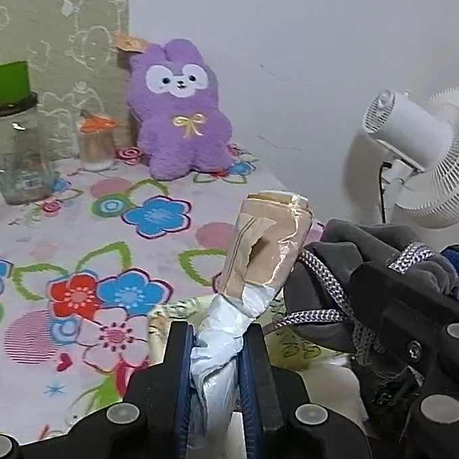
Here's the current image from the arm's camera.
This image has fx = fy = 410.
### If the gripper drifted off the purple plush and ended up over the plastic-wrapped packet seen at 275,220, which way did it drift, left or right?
right

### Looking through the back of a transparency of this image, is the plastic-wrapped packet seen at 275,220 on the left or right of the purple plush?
left

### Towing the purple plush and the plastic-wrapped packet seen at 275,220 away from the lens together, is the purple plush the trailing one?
no

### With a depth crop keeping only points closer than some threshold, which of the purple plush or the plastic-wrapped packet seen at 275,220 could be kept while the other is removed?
the plastic-wrapped packet

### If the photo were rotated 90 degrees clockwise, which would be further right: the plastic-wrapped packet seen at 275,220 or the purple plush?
the purple plush

